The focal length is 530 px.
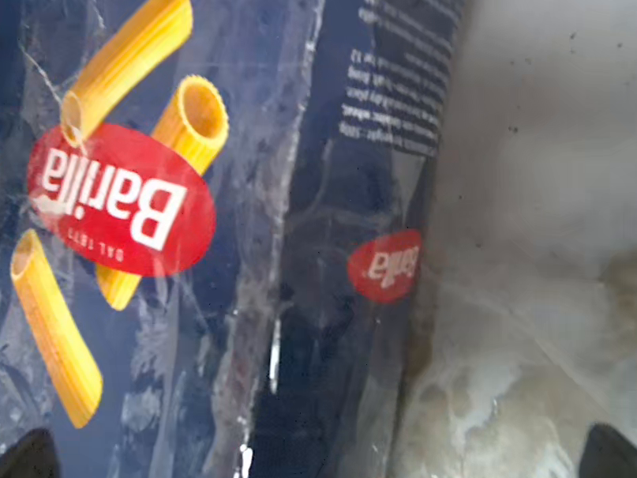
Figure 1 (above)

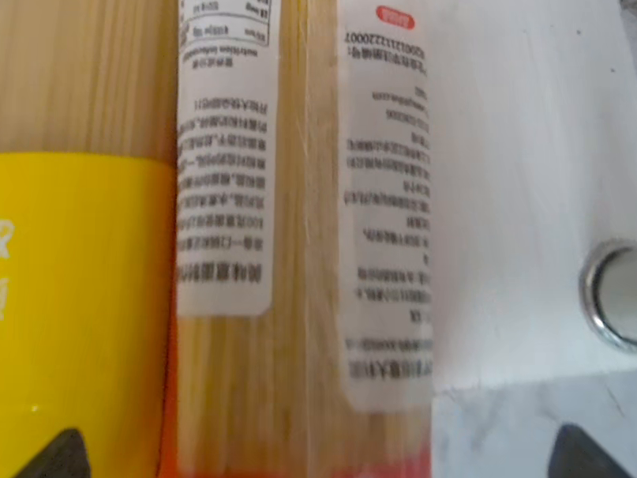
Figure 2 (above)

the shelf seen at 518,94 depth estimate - 0.171 meters.
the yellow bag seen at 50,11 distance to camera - 0.140 meters.
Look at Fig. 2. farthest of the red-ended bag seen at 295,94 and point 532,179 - Point 532,179.
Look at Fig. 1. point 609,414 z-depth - 0.137 meters.
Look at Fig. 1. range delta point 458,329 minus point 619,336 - 0.022 meters.
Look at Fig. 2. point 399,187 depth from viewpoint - 0.136 meters.
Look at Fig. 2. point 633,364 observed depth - 0.164 meters.
